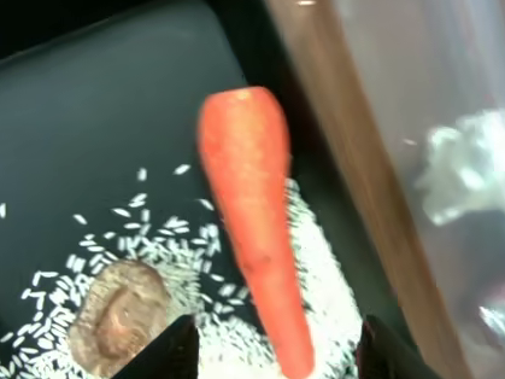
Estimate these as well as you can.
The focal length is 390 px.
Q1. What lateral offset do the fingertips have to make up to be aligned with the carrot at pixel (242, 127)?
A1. 0.6 inches to the left.

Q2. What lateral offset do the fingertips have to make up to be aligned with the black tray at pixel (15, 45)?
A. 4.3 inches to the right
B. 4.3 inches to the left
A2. B. 4.3 inches to the left

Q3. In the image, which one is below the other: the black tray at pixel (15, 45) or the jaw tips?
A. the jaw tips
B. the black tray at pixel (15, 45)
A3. A. the jaw tips

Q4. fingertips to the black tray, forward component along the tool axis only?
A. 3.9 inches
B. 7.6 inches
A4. A. 3.9 inches

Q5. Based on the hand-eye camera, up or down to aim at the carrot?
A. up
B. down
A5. A. up

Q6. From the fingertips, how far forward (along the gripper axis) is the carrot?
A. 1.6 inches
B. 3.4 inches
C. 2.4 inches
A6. B. 3.4 inches

